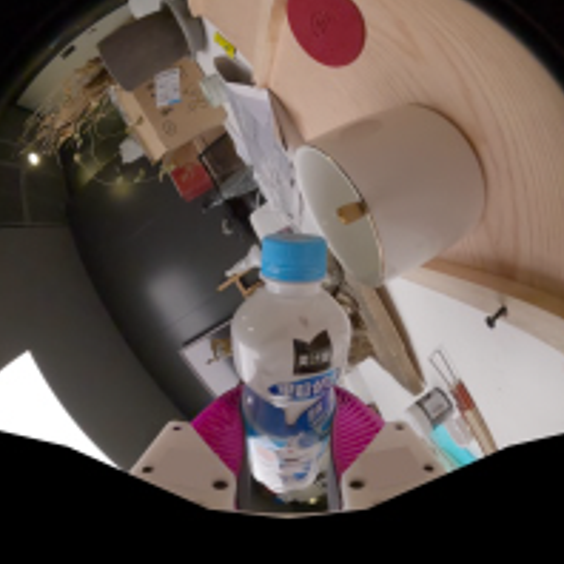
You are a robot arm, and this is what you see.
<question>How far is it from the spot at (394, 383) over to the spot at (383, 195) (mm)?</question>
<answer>About 584 mm</answer>
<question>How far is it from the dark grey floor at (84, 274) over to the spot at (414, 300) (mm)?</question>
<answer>About 3104 mm</answer>
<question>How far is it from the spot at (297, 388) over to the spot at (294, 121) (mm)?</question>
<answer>About 304 mm</answer>
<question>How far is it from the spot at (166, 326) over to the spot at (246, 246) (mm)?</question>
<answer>About 1193 mm</answer>
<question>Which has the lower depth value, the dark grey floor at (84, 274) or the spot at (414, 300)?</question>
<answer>The spot at (414, 300)</answer>
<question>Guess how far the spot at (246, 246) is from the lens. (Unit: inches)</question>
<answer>About 93.0 in</answer>
